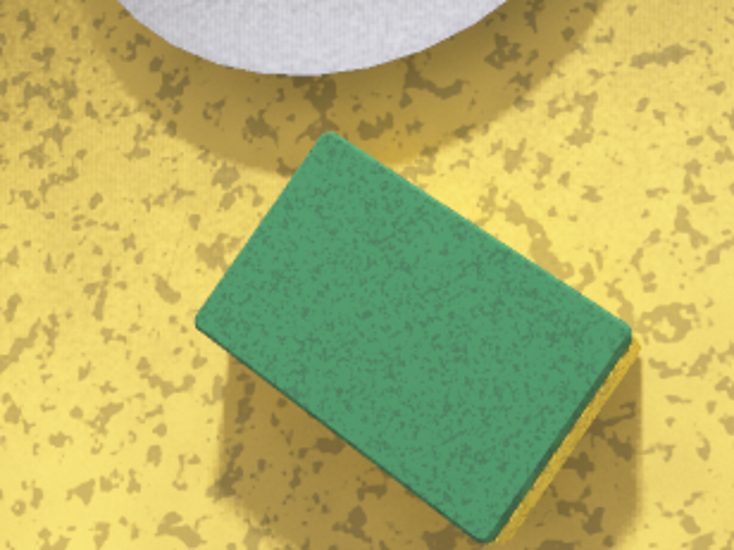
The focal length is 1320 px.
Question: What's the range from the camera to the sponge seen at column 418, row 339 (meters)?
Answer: The sponge seen at column 418, row 339 has a depth from the camera of 0.307 m.

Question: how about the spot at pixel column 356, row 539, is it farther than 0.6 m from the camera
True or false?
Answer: False

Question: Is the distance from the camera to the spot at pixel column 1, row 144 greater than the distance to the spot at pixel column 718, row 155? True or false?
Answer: True

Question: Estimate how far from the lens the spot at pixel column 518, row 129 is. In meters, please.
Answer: The camera sees the spot at pixel column 518, row 129 at a depth of 0.335 m.

